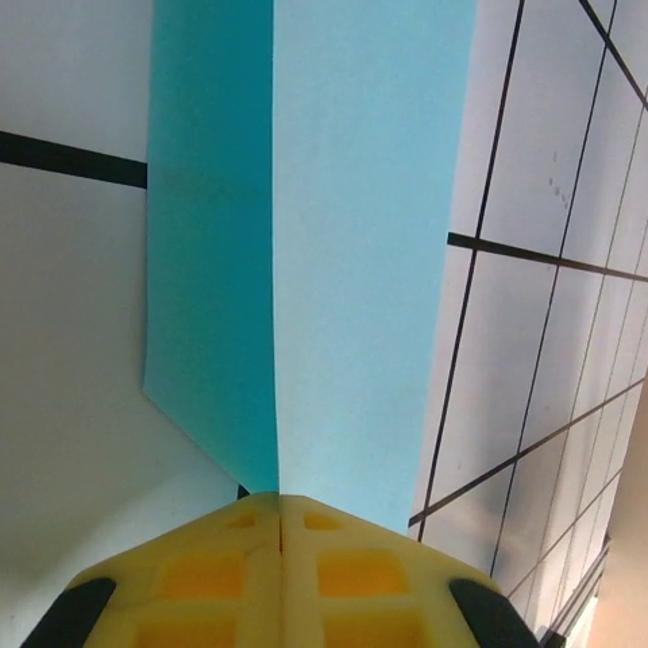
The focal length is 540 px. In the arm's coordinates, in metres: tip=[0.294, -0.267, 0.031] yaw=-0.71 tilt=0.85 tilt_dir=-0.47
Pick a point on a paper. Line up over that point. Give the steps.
Paper: at (363, 243)
Going straight down, the gripper lands at: (193, 476)
Error right in the picture: about 0.051 m
Error up in the picture: about 0.042 m
Picture right, in the arm's axes = (cos(yaw), sin(yaw)) = (cos(-0.71), sin(-0.71)) = (0.758, -0.652)
Picture up, in the arm's axes = (-sin(yaw), cos(yaw)) = (0.652, 0.758)
Move = error right * picture right + error up * picture up = 0.051 * (0.758, -0.652) + 0.042 * (0.652, 0.758) = (0.066, -0.001) m
Goal = tip + move = (0.294, -0.267) + (0.066, -0.001) = (0.360, -0.268) m
Length of the move = sqrt(0.066^2 + (-0.001)^2) = 0.066 m
Lined up before moving (within 0.02 m)? 0.066 >= 0.02, so no
